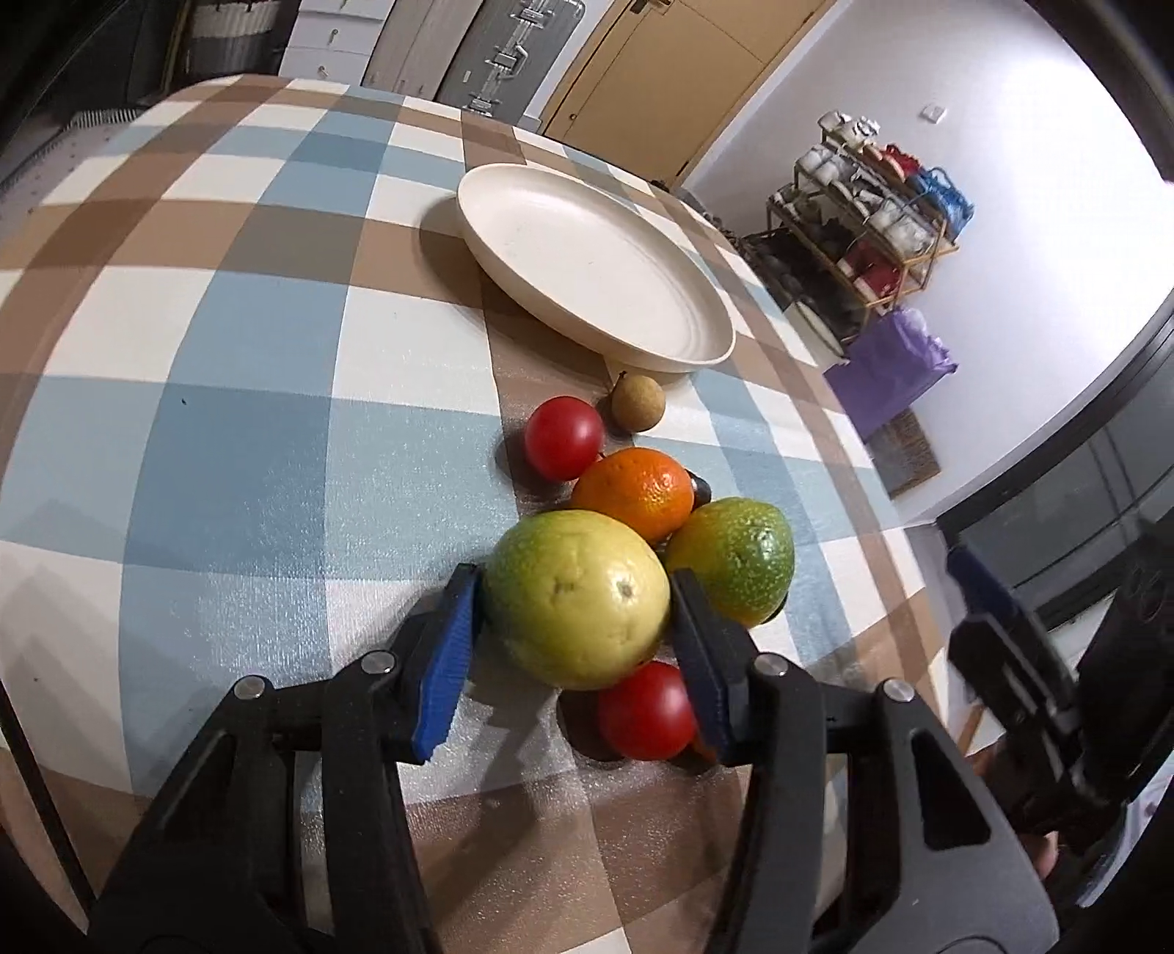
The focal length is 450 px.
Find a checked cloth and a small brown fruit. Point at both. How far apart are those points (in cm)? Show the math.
Checked cloth: pixel (221, 456), depth ≈ 10.8 cm
Small brown fruit: pixel (639, 403), depth ≈ 19.6 cm
Gap in the image plane ≈ 14.0 cm
Depth gap = 19.6 - 10.8 = 8.8 cm
Distance = sqrt(gap in the image plane^2 + depth gap^2) = sqrt(14.0^2 + 8.8^2) = 16.5 cm
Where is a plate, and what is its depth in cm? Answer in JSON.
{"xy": [529, 213], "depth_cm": 28.2}
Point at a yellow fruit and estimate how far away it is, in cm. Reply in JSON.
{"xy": [578, 599], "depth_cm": 9.9}
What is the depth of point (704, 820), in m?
0.119
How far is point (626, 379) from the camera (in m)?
0.201
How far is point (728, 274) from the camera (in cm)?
45.7
